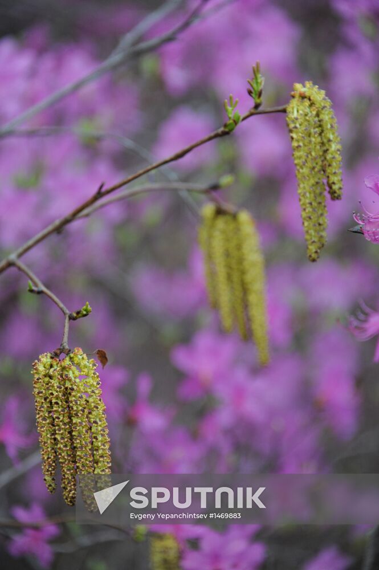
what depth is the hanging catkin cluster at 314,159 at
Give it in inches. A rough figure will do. Roughly 10 in.
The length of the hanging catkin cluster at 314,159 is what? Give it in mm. Roughly 54 mm.
